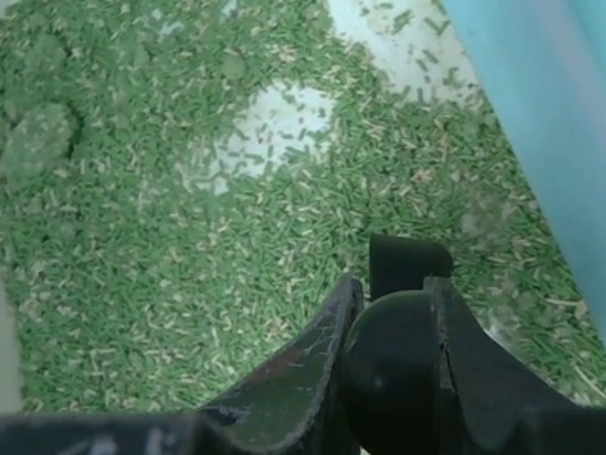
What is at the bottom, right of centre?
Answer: a black, rounded object, like a handle
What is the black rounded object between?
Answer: the gripper's fingers
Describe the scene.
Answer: Small green and pale pellets are scattered over a white surface, with a few bare patches showing through. A dark gripper with a black rounded object between its fingers reaches in from the bottom. A light blue surface runs down the right side.
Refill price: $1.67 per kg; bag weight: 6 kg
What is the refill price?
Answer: $1.67 per kg
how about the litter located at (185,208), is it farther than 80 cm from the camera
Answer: no
